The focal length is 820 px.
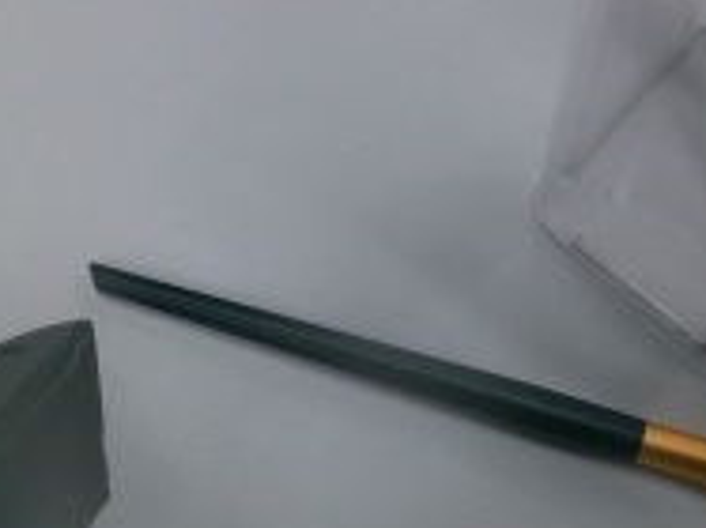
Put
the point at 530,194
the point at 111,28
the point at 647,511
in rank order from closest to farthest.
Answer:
the point at 647,511
the point at 530,194
the point at 111,28

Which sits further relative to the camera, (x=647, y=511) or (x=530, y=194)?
(x=530, y=194)

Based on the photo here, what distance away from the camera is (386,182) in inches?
6.45

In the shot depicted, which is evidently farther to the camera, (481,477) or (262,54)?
(262,54)

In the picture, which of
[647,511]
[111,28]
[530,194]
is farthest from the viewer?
[111,28]

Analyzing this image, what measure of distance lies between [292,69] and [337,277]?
4.7 centimetres

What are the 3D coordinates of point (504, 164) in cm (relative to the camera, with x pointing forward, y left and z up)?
(16.2, -3.0, 1.9)

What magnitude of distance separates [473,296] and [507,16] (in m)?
0.060

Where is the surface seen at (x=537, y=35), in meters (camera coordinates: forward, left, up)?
(0.170, -0.038, 0.046)

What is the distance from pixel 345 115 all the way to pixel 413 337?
4.9 cm

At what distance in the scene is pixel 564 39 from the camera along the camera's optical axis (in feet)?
0.552

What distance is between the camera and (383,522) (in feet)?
0.471

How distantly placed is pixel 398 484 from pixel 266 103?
8.2 centimetres

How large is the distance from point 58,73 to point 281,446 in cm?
9.6

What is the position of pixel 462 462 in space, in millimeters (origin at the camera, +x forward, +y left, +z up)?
(145, -20, -36)

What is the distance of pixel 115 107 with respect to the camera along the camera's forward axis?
0.580 feet

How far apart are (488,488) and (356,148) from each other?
7.1 cm

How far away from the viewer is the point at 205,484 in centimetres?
15.0

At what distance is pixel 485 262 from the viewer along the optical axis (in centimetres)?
15.6

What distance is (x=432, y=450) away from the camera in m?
0.147

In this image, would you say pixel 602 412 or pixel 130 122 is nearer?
pixel 602 412

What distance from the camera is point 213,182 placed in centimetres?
16.8

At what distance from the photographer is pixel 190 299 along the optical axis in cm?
15.8
